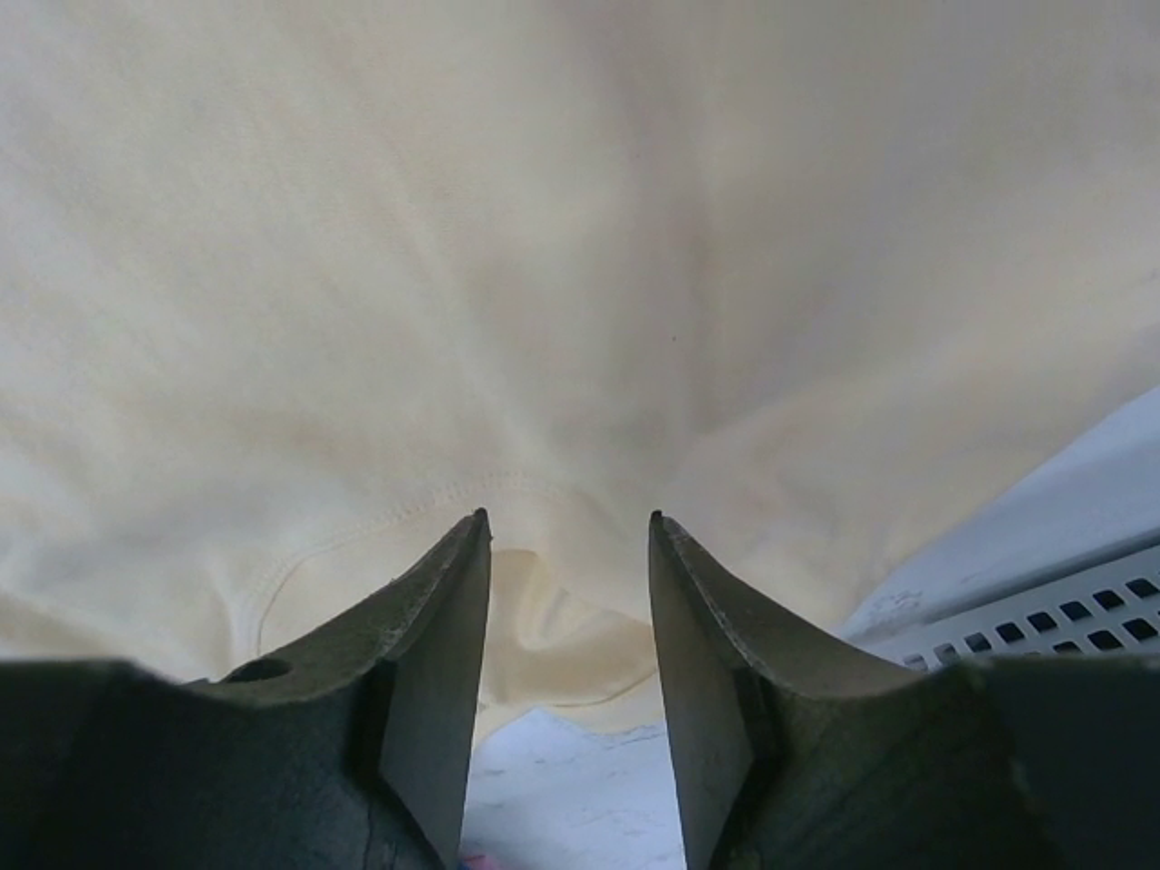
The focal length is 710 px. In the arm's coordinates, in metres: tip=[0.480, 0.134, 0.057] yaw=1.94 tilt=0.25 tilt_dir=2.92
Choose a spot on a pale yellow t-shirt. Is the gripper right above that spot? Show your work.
Pale yellow t-shirt: at (783, 272)
Spot straight below the gripper: (546, 424)
Gap right in the picture: about 0.055 m
Gap up in the picture: about 0.039 m
Picture right, in the arm's axes = (cos(yaw), sin(yaw)) = (cos(1.94), sin(1.94)) = (-0.361, 0.933)
Picture up, in the arm's axes = (-sin(yaw), cos(yaw)) = (-0.933, -0.361)
Move = gap right * picture right + gap up * picture up = 0.055 * (-0.361, 0.933) + 0.039 * (-0.933, -0.361) = (-0.056, 0.037) m
New position = tip + move = (0.480, 0.134) + (-0.056, 0.037) = (0.424, 0.171) m
Distance to move = sqrt((-0.056)^2 + 0.037^2) = 0.067 m
Lined up (within 0.02 m)? 0.067 >= 0.02, so no
